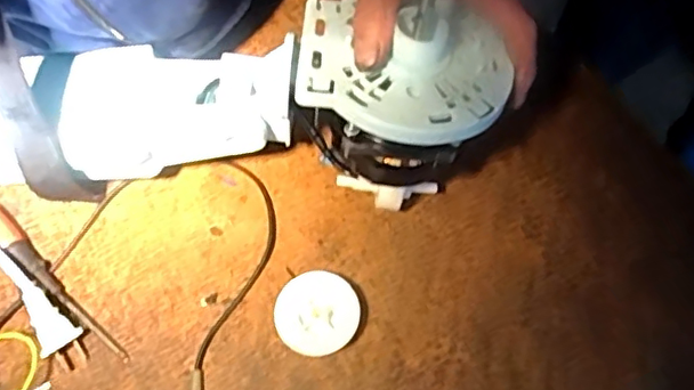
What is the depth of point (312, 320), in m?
0.412
